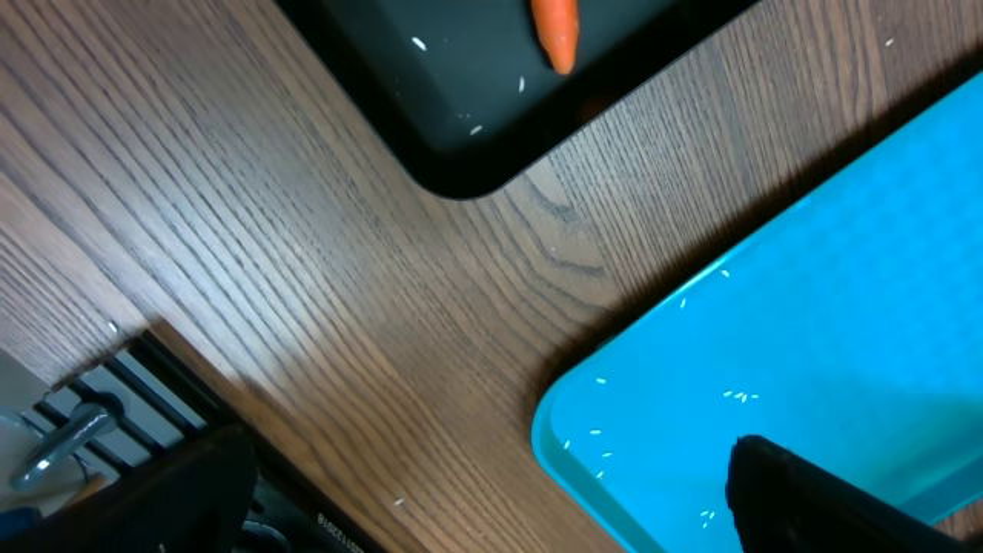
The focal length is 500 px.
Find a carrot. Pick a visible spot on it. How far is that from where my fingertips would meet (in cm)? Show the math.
Where the fingertips would meet: pixel (488, 454), depth: about 9.5 cm
Carrot: pixel (550, 29), depth: about 19.3 cm
Forward = object depth - fingertip depth = 19.3 - 9.5 = 9.8 cm
Right of the fingertips: about 2.3 cm
Down from the fingertips: about -13.0 cm
Straight-line distance = sqrt(forward^2 + right^2 + down^2) = sqrt(9.8^2 + 2.3^2 + (-13.0)^2) = 16.4 cm
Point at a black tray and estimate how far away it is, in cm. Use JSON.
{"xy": [432, 92], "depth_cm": 20.9}
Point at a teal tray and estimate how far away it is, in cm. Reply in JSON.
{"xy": [824, 323], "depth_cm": 28.8}
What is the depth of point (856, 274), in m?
0.278
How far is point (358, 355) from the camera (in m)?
0.259
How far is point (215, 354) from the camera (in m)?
0.247
